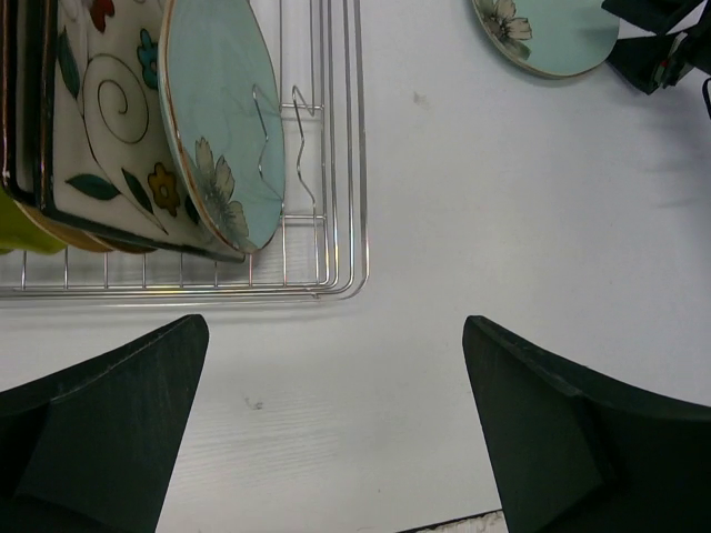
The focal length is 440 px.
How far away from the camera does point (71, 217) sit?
0.192 metres

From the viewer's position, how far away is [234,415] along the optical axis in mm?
394

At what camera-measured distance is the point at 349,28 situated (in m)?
0.459

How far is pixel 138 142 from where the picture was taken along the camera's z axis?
0.835 ft

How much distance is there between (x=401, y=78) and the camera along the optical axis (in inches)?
18.34

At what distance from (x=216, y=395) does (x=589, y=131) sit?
50.8 centimetres

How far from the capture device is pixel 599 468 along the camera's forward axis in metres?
0.069

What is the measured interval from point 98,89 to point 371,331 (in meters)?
0.299

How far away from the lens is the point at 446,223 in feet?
1.507

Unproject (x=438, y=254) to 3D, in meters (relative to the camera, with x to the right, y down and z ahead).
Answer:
(0.091, -0.019, 0.454)

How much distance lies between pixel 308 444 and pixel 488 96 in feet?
1.371

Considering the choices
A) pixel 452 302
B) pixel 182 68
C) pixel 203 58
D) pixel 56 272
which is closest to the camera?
pixel 182 68

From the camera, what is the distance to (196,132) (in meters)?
0.249

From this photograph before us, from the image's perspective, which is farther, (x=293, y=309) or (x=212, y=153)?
(x=293, y=309)

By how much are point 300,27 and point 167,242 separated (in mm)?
306

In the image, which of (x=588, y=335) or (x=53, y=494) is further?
(x=588, y=335)

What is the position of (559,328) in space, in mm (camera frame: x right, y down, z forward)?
(229, 60, 476)
